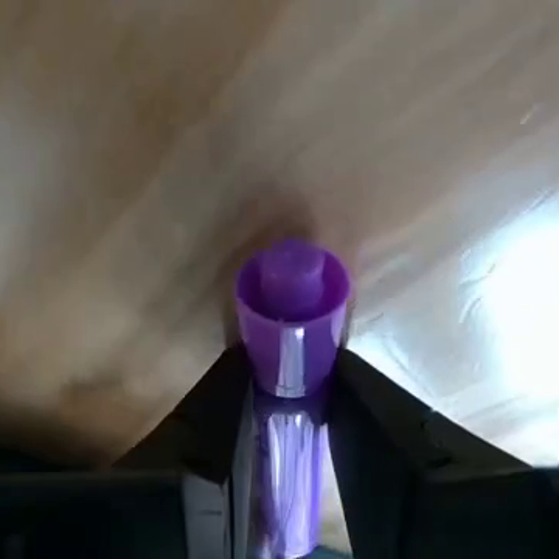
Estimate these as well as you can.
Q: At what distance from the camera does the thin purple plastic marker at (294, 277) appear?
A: 3.2 in
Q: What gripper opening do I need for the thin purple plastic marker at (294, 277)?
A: 0.7 in
